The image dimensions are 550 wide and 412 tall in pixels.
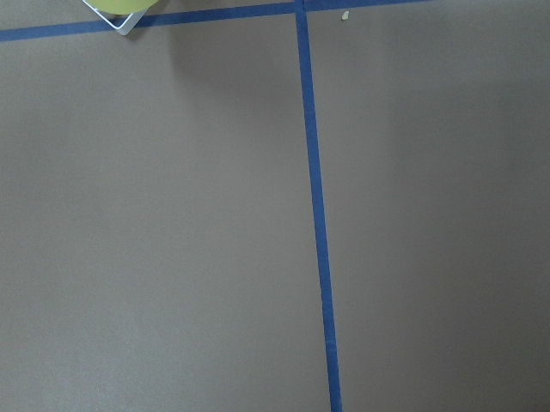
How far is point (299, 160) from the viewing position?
35.9cm

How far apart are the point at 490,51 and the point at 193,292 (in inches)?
13.48

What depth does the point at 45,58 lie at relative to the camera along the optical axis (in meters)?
0.35

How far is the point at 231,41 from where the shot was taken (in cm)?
35.4

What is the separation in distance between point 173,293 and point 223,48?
0.737ft

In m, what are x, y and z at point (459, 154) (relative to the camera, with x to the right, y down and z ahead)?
(0.165, -0.048, 0.359)

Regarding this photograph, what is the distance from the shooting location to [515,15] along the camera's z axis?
354mm

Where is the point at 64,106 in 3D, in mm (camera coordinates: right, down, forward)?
(-188, -91, 355)

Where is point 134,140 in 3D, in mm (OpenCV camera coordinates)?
(-126, -61, 357)

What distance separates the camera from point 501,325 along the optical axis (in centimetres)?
36.5

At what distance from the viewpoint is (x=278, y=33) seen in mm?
354

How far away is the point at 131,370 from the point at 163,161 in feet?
0.63

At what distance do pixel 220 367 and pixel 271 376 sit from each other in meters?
0.05

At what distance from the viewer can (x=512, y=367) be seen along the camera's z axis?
367mm

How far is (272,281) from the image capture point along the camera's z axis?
1.190 feet

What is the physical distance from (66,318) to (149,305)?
0.08m

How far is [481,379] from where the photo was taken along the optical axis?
367 millimetres

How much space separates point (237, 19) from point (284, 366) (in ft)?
1.04
